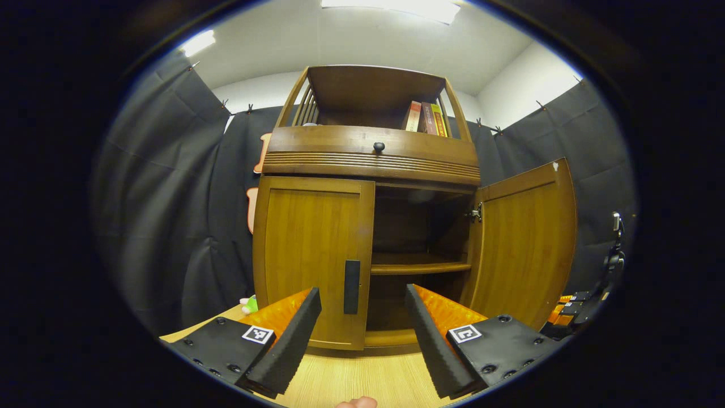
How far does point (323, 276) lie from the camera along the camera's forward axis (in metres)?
0.359

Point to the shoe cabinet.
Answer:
(371, 156)

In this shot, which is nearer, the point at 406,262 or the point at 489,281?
the point at 489,281

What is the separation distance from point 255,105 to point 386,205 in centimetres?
137.2

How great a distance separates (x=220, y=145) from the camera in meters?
0.819

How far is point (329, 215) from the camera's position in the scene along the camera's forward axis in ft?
1.240

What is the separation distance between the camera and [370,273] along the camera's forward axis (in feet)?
1.188

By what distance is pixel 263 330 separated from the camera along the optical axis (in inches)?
2.54

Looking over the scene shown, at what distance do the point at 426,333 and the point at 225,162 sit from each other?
47.36 inches

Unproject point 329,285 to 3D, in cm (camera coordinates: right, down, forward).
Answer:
(-6.7, 19.2, 35.6)

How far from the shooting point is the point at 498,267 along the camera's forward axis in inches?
10.96

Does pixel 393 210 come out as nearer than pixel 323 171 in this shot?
No

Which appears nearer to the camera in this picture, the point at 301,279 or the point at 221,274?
the point at 301,279

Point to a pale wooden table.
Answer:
(351, 379)

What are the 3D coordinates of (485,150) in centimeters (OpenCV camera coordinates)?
(91.2, -47.0, 103.3)

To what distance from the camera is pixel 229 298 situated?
0.727 metres

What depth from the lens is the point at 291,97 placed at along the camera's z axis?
1.574ft

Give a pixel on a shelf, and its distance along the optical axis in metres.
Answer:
(419,265), 0.425 metres

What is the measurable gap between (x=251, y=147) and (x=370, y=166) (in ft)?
3.045

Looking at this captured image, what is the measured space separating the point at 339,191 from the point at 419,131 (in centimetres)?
45.9
